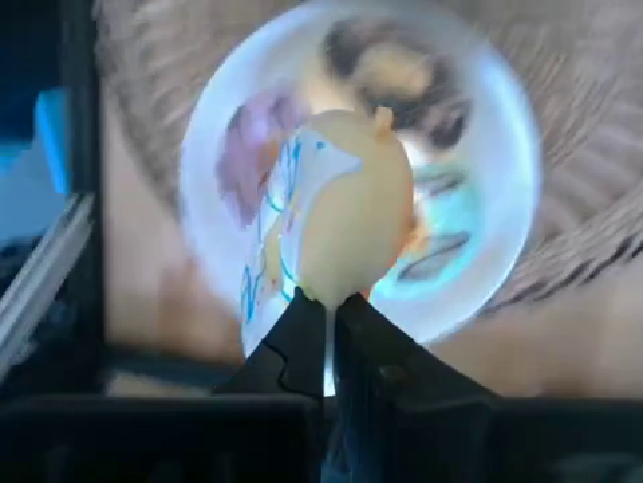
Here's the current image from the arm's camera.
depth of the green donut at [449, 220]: 223mm.
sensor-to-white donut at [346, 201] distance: 97mm.
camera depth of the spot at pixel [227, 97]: 240mm.
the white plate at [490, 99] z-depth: 222mm.
